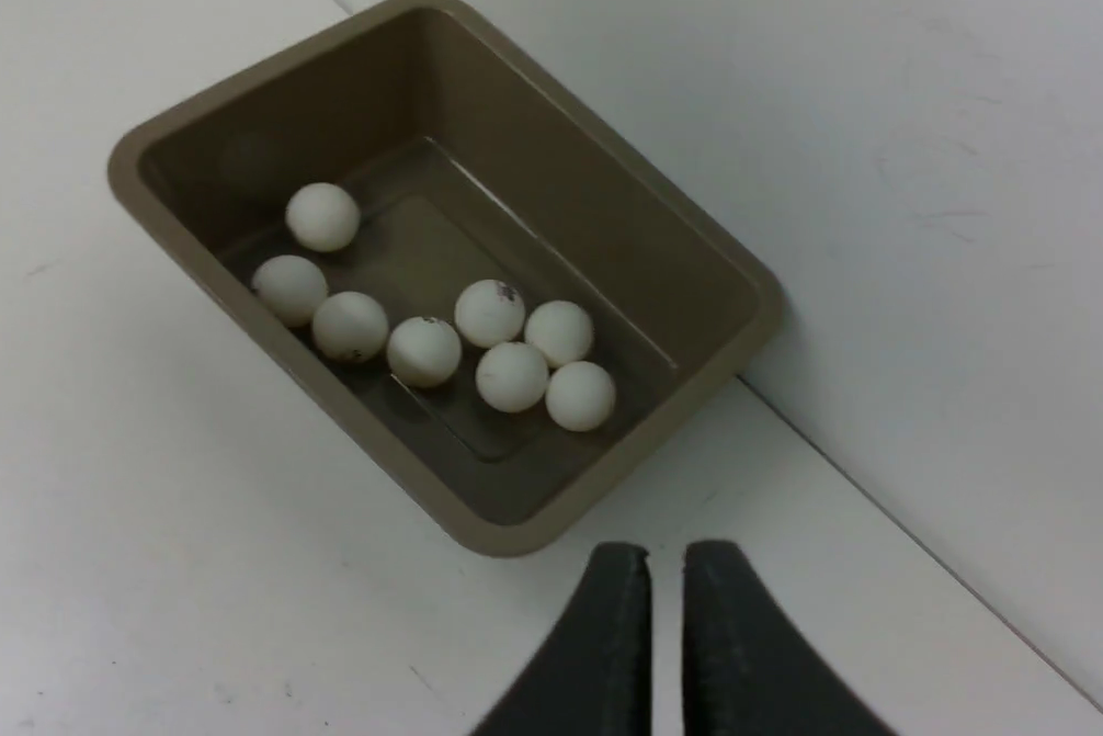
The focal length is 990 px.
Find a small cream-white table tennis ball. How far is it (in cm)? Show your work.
Location: (321, 213)
Edge pixels: (286, 217), (359, 217)
Size in the image = 359 − 286 = 73 px
Physical size ≈ 4.1 cm
Depth = focal length × physical size / size in the image = 990 × 4.1 / 73 = 55.6 cm
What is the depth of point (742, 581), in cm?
10.3
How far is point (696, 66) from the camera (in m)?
0.506
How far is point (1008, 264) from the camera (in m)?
0.443
